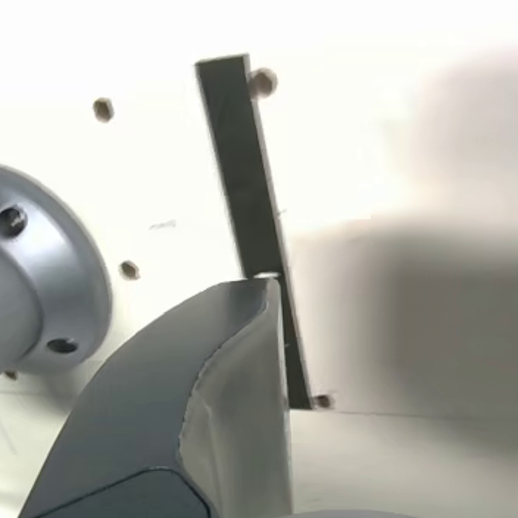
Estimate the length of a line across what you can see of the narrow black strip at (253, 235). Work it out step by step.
Physical size ~ 1.8 cm
Edge pixels: (236, 239), (280, 230)
Size in the image = sqrt((280 - 236)**2 + (239 - 230)**2) = 45 px
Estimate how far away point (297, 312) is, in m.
0.239
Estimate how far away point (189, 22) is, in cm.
19.0
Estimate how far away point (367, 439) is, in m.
0.266
